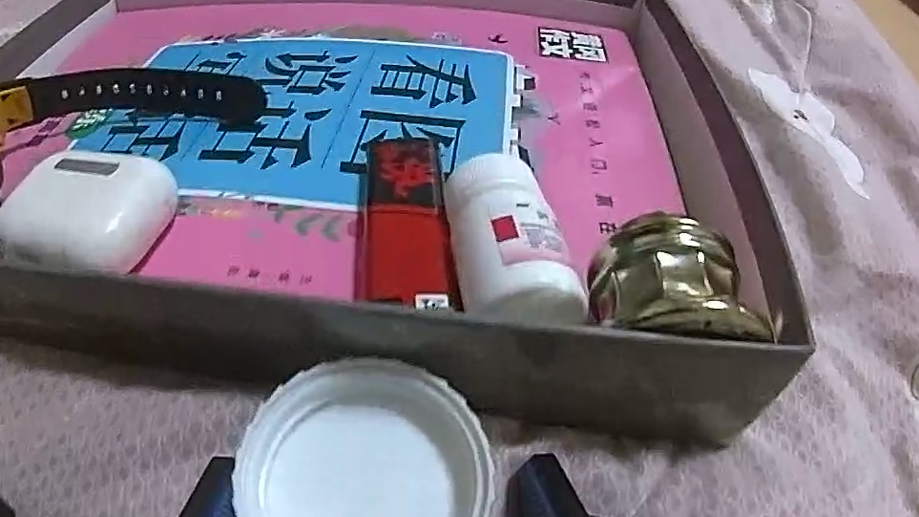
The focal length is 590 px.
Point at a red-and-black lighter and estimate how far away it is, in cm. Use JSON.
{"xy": [406, 247], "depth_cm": 14.6}
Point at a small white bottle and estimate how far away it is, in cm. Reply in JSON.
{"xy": [507, 242], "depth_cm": 12.4}
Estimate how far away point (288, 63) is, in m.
0.231
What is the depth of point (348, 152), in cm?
19.0
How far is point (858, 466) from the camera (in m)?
0.115
